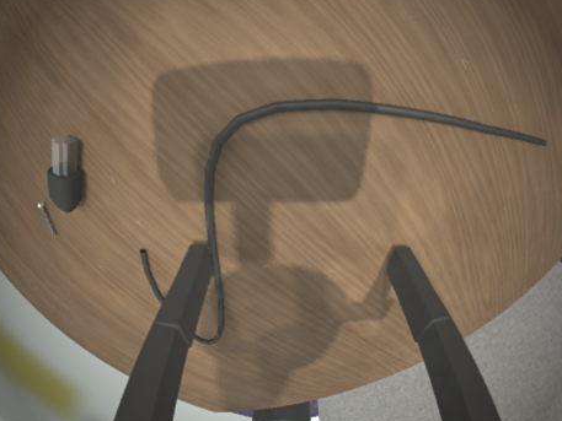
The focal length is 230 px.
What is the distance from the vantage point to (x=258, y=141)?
2.96 inches

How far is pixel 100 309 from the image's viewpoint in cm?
13.6

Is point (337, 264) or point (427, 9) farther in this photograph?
point (337, 264)

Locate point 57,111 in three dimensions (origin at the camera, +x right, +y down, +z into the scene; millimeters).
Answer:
(-103, -47, 65)

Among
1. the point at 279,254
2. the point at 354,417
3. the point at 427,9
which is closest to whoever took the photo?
the point at 427,9

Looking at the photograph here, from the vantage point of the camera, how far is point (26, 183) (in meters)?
0.083

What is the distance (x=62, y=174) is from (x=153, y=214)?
49mm

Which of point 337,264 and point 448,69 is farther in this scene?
point 337,264

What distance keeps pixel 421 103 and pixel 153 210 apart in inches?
4.39

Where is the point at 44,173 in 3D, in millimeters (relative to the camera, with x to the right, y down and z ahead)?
(-129, -22, 80)

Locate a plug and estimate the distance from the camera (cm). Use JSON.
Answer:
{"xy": [65, 174], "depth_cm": 7.0}

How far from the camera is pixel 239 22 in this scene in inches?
2.19

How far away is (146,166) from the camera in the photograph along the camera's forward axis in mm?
80

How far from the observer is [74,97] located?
2.50 inches

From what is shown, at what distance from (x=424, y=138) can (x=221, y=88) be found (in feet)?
0.235

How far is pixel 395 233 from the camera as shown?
91 millimetres

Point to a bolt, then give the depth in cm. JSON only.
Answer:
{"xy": [47, 215], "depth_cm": 9.1}

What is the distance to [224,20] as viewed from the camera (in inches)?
2.16

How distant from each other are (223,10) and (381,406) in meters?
0.640
